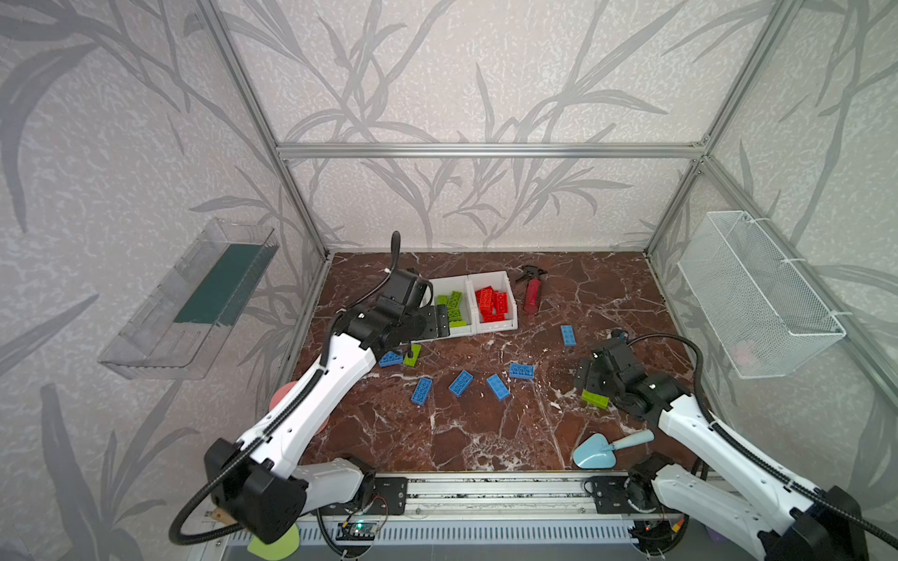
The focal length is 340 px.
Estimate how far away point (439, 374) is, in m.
0.94
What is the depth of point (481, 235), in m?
1.23
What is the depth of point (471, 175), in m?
1.05
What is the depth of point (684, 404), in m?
0.54
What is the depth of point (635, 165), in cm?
102.6
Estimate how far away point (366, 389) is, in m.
0.91
